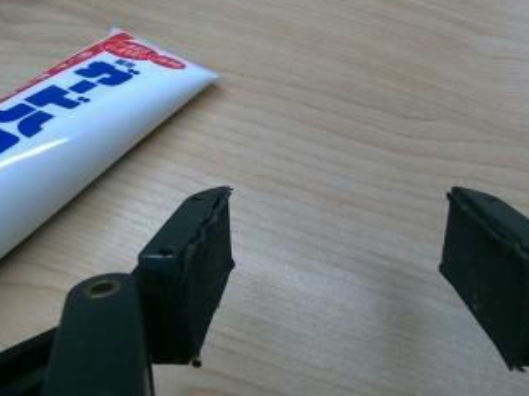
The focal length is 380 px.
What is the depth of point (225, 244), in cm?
9.3
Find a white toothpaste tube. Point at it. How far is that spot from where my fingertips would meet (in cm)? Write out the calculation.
Where the fingertips would meet: at (334, 217), depth ≈ 11.2 cm
White toothpaste tube: at (31, 149), depth ≈ 12.3 cm
Forward = object depth - fingertip depth = 12.3 - 11.2 = 1.1 cm
Right of the fingertips ≈ -9.9 cm
Down from the fingertips ≈ -2.1 cm
Straight-line distance = √(forward² + right² + down²) = √(1.1² + (-9.9)² + (-2.1)²) = 10.2 cm
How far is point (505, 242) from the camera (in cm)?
7.4
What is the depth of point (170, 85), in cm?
15.1
